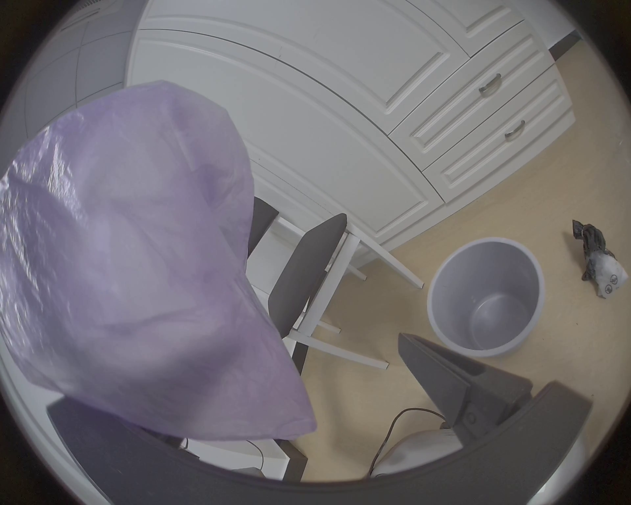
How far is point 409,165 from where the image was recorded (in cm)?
52.4

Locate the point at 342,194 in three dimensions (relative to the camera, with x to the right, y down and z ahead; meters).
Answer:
(0.115, -0.247, 0.690)

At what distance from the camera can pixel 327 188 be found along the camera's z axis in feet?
2.25

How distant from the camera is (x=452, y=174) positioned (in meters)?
0.49

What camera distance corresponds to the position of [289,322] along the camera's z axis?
1.282ft

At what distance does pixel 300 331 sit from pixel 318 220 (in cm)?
55.9

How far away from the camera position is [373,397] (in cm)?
48.7

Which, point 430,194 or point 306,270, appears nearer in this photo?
point 306,270

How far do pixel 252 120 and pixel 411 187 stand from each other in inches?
25.95

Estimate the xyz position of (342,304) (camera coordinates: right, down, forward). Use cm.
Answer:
(16.6, 31.3, 99.9)

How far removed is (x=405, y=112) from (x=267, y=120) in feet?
1.56

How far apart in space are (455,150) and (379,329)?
750 millimetres

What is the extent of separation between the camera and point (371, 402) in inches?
18.75

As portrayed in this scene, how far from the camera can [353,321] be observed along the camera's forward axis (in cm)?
83.3

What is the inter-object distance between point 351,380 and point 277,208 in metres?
0.87

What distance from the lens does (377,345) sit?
626mm

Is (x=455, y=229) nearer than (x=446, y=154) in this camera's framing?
No

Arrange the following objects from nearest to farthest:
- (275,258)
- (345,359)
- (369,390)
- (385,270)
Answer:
(369,390)
(345,359)
(385,270)
(275,258)

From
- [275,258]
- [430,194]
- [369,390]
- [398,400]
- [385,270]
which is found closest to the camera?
[398,400]

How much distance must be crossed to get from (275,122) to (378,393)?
3.429 feet

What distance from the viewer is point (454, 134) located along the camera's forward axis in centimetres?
38.9

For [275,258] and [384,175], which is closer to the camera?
[384,175]

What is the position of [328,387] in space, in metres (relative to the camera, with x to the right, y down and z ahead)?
(0.062, 0.649, 0.689)
